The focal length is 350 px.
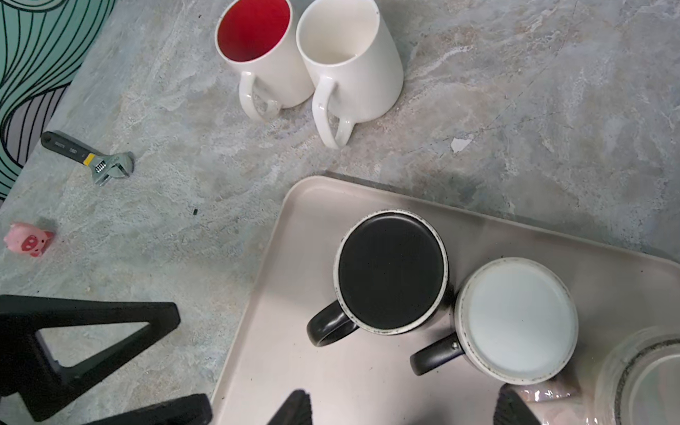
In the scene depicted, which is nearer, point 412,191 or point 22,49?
point 412,191

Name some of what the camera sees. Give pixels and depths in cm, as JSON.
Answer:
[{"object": "black mug", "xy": [390, 270], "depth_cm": 23.0}, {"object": "white-bottomed dark mug", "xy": [515, 319], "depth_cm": 18.9}]

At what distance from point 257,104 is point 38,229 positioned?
0.979 ft

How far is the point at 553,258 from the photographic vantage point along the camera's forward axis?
10.86 inches

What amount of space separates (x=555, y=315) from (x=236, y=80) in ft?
1.410

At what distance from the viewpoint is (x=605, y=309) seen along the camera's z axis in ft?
0.826

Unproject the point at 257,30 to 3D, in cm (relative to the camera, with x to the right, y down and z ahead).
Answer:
(-8.4, -18.5, 39.7)

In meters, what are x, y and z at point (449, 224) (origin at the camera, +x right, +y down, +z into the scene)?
(0.106, 0.011, 0.316)

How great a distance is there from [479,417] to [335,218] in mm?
212

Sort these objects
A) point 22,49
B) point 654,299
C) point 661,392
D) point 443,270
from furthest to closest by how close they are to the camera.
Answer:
1. point 22,49
2. point 654,299
3. point 443,270
4. point 661,392

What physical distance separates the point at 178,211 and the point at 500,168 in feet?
1.175

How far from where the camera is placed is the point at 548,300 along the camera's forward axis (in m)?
0.185

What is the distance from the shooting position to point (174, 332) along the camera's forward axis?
39.2cm

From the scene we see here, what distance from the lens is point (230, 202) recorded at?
0.414 metres

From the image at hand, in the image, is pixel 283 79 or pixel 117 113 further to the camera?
pixel 117 113

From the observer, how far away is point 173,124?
1.561 ft

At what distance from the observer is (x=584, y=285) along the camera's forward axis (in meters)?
0.262

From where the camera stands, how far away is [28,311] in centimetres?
19.9
